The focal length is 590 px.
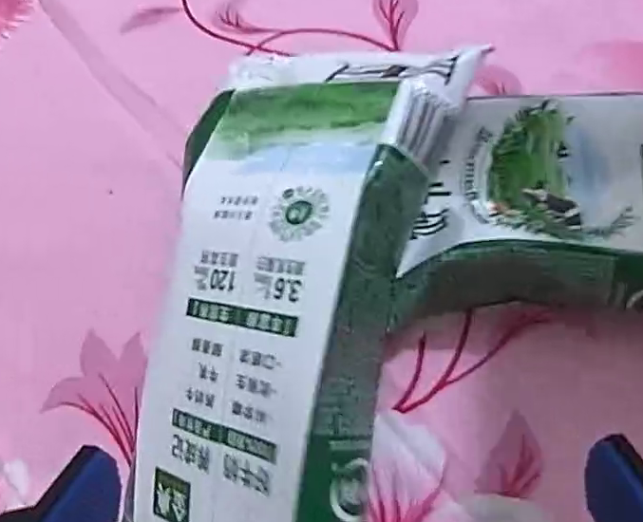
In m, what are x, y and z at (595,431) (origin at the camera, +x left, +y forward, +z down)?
(-0.079, 0.150, 0.049)

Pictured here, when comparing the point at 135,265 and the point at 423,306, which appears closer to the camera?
the point at 423,306

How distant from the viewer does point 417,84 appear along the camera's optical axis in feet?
0.495

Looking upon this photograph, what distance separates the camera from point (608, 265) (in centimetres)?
14.1

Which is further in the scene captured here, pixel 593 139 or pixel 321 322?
pixel 593 139

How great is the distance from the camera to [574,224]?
0.149 meters

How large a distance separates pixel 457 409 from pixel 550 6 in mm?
162

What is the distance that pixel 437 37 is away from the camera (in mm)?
213

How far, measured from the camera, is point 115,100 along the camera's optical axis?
243 mm

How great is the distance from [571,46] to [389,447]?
16.0 cm

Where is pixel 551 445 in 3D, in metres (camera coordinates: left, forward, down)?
(-0.066, 0.152, 0.053)

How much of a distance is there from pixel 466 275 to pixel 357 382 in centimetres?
4.3

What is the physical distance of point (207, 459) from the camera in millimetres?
139

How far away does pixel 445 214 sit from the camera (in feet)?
0.528

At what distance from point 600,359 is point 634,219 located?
0.043 m

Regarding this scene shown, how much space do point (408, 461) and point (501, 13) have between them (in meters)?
0.171

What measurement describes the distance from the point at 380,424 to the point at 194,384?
0.057m

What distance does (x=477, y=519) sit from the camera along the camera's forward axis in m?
0.149

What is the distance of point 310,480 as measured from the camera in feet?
0.410

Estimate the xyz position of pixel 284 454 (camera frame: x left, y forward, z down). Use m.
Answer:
(0.009, 0.128, 0.044)

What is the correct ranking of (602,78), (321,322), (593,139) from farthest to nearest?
(602,78)
(593,139)
(321,322)

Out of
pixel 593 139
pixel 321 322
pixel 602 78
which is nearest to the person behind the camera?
pixel 321 322
